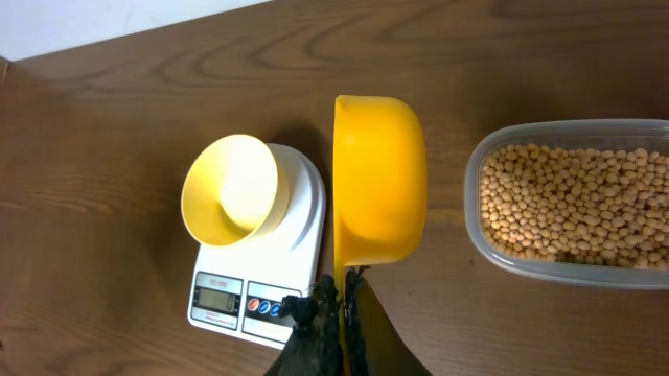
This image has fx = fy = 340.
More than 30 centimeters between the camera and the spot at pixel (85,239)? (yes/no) yes
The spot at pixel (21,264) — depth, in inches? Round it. 22
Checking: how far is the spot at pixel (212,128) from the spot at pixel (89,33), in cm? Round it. 43
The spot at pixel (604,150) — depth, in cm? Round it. 27
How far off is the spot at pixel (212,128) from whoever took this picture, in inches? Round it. 19
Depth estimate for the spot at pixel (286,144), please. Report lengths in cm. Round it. 44
